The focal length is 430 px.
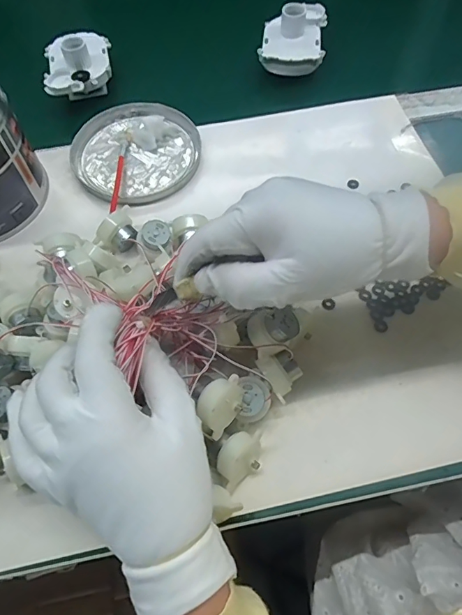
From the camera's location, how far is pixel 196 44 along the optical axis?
45.00 inches

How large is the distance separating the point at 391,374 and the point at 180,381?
17.0 centimetres

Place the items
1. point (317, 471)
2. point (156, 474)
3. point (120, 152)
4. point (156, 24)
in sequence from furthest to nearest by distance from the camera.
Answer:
1. point (156, 24)
2. point (120, 152)
3. point (317, 471)
4. point (156, 474)

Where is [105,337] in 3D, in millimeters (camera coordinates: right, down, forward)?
(-70, 17, 242)

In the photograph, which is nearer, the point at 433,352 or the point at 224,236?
the point at 224,236

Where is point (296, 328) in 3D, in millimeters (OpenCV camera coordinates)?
(46, 15, 305)

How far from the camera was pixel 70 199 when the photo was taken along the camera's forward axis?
424mm

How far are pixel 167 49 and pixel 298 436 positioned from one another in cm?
116.4

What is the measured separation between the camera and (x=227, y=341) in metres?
0.297

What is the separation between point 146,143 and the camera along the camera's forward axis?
0.448 metres

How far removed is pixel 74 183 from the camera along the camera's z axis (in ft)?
1.408

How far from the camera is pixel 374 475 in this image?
30.0cm

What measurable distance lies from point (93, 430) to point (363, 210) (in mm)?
190

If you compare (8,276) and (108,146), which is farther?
(108,146)

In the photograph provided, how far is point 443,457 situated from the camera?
0.305 metres

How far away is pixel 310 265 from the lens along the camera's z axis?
0.763 feet

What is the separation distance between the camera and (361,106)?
47.1 centimetres

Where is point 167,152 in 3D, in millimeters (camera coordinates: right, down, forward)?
(-66, -161, 448)

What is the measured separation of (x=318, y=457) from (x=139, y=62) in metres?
1.202

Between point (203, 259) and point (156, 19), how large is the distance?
43.12 inches

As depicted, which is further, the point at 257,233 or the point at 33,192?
the point at 33,192

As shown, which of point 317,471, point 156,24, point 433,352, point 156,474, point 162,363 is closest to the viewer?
point 156,474

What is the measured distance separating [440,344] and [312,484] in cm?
15.0
